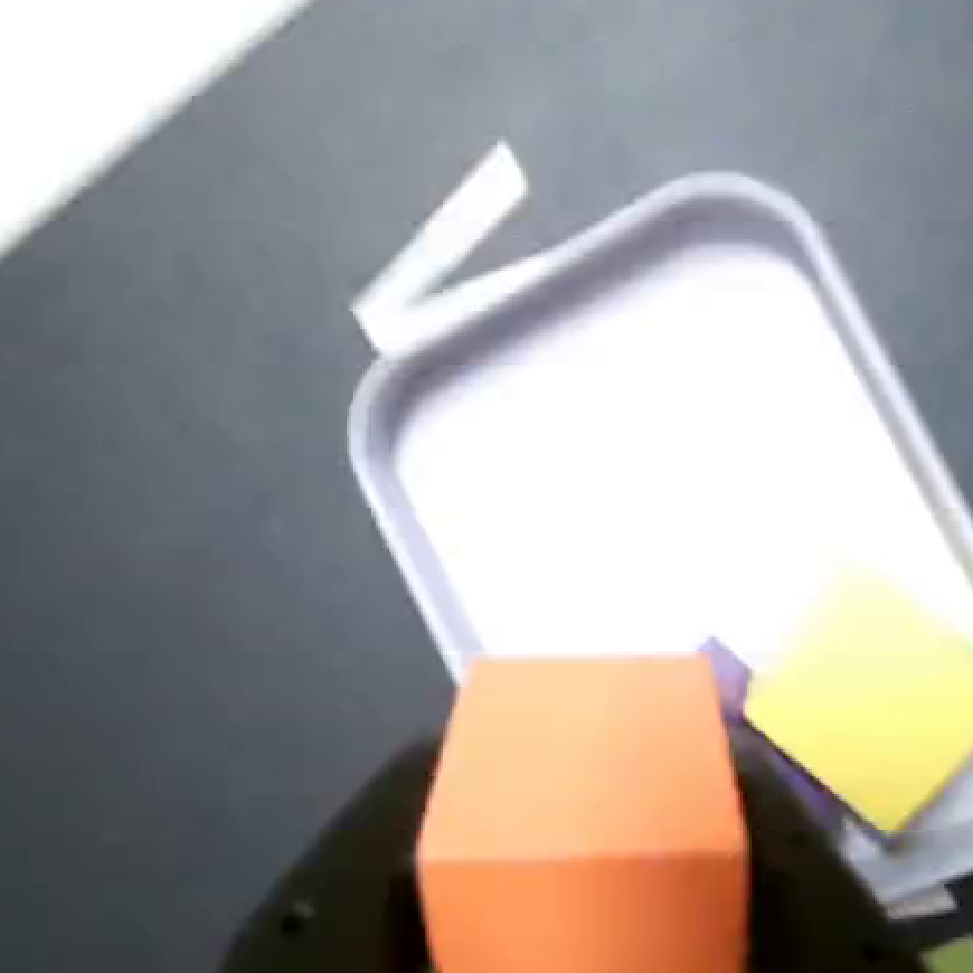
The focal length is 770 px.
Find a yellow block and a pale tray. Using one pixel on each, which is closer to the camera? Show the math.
Yellow block: at (877, 701), depth ≈ 17.2 cm
Pale tray: at (392, 437), depth ≈ 23.5 cm
Comparison: 17.2 < 23.5
Closer to the camera: yellow block
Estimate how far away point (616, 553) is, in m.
0.223
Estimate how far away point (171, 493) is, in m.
0.250
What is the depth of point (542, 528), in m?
0.227
